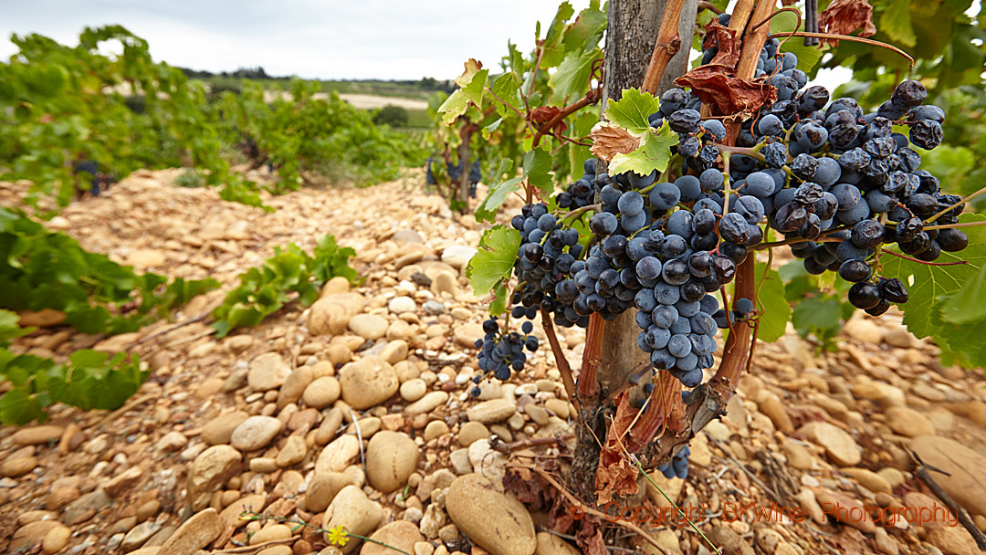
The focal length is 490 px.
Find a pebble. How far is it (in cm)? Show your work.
Position in the image: (211, 473)
Edge pixels: (190, 502), (231, 446)
Span in pixels = sqrt((231 - 190)^2 + (502 - 446)^2) = 69 px
Physical span ≈ 7.5 cm
Depth = focal length * physical span / span in pixels = 490 * 7.5 / 69 = 53.3 cm
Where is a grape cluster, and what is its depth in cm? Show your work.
Position in the image: (732, 216)
Edge pixels: (512, 298), (938, 141)
Span in pixels = sqrt((938 - 512)^2 + (298 - 141)^2) = 454 px
Physical span ≈ 25.7 cm
Depth = focal length * physical span / span in pixels = 490 * 25.7 / 454 = 27.7 cm
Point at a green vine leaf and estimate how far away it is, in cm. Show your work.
Position in the image: (771, 305)
Edge pixels: (764, 263), (775, 340)
Span in pixels = sqrt((775 - 764)^2 + (340 - 263)^2) = 78 px
Physical span ≈ 6.6 cm
Depth = focal length * physical span / span in pixels = 490 * 6.6 / 78 = 41.5 cm
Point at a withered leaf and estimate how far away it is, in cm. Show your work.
Position in the image: (615, 457)
Edge pixels: (608, 502), (624, 391)
Span in pixels = sqrt((624 - 608)^2 + (502 - 391)^2) = 112 px
Physical span ≈ 8.2 cm
Depth = focal length * physical span / span in pixels = 490 * 8.2 / 112 = 35.9 cm
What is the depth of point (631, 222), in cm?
28.9
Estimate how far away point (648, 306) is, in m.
0.285
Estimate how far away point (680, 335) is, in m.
0.284
